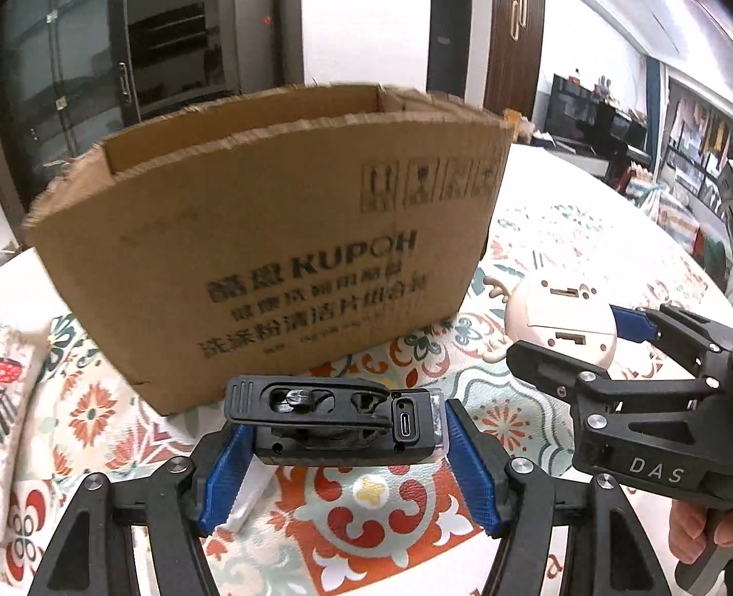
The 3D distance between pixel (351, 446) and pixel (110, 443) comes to 0.178 m.
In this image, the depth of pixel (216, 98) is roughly 2.287 m.
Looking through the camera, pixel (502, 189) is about 0.441 m away.
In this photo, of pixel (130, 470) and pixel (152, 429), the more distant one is pixel (152, 429).
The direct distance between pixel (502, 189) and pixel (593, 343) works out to 0.378 m.
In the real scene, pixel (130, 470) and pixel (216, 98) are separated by 3.210 m, point to point.
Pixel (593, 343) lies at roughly 0.130 m from the camera.
